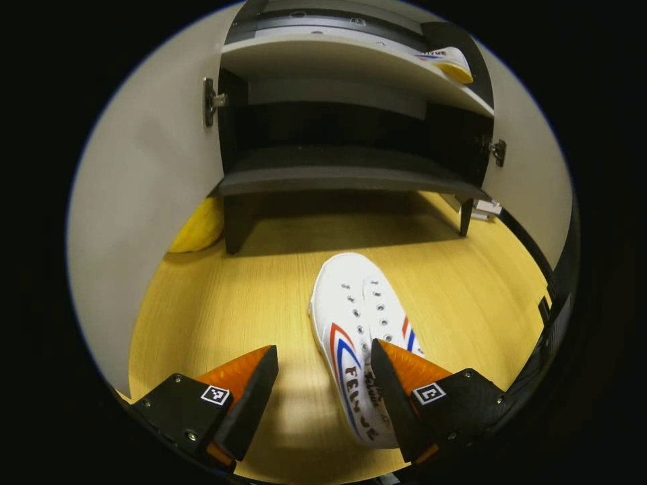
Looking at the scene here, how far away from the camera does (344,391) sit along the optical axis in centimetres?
12.6

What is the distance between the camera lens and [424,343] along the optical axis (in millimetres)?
200

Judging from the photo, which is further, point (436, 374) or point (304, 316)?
point (304, 316)

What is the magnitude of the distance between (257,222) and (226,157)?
0.531 ft

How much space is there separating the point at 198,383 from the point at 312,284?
203 millimetres

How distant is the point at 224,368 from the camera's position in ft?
0.322

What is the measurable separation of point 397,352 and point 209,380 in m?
0.117

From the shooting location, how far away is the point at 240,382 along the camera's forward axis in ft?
0.286

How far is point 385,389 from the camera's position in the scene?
0.296ft

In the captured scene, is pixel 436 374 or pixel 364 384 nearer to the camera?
pixel 436 374

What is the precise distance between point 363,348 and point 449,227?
1.158ft

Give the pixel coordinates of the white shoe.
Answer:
[360, 336]

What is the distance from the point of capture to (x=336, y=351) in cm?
14.8

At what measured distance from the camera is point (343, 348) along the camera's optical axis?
149mm

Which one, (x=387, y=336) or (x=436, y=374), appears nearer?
(x=436, y=374)

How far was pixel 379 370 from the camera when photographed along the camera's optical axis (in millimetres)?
112

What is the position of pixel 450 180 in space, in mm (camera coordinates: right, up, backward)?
(194, 108, -275)

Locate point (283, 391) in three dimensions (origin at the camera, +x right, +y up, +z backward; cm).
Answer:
(-3.8, -16.2, -15.6)
